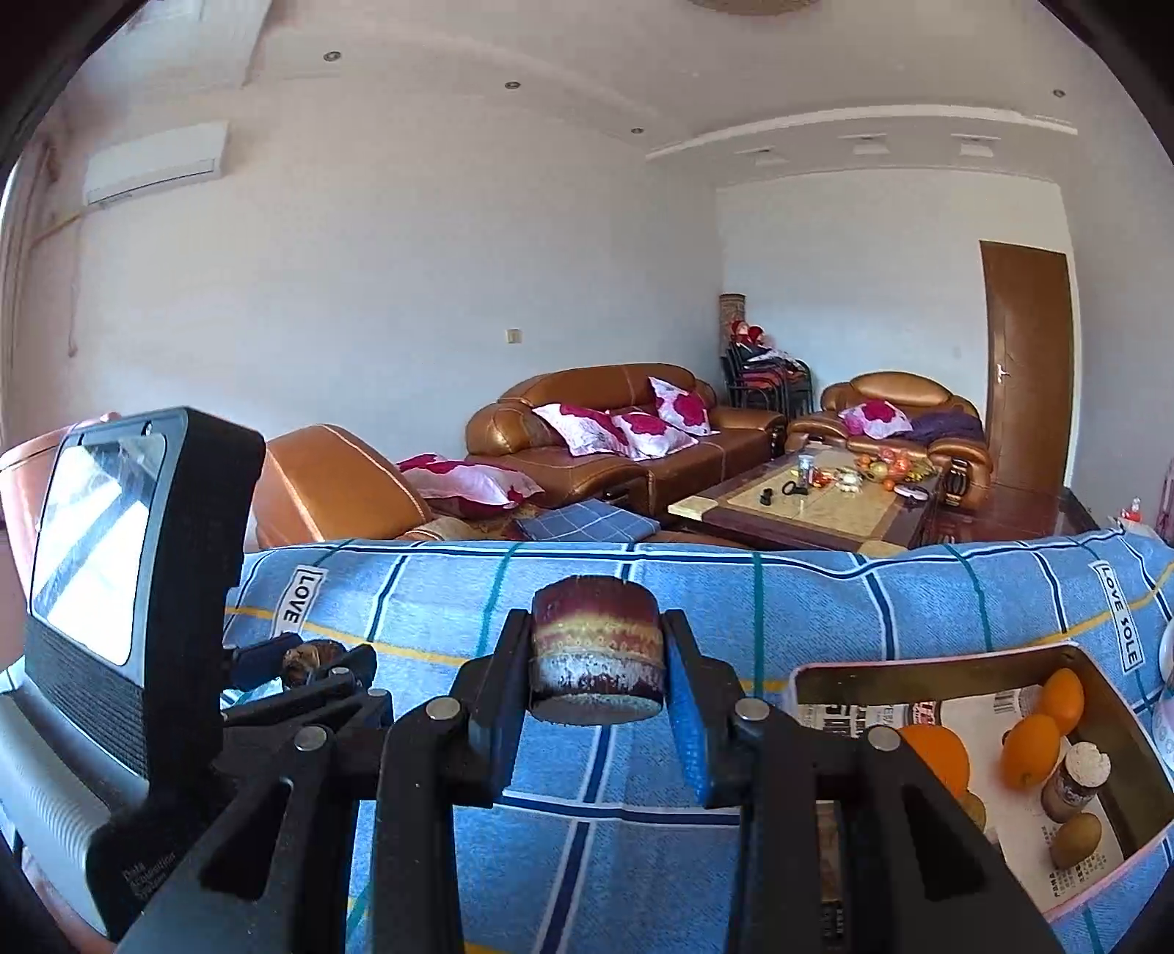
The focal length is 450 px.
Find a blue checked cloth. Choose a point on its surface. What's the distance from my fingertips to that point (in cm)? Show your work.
Where the fingertips would meet: at (595, 629), depth: about 12.9 cm
Blue checked cloth: at (593, 521), depth: about 139.8 cm
Forward = object depth - fingertip depth = 139.8 - 12.9 = 126.9 cm
Right of the fingertips: about 0.2 cm
Down from the fingertips: about 1.4 cm
Total distance = sqrt(forward^2 + right^2 + down^2) = sqrt(126.9^2 + 0.2^2 + 1.4^2) = 126.9 cm
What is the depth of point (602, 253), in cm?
294.0
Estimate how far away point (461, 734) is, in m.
0.07
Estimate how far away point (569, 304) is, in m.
2.82
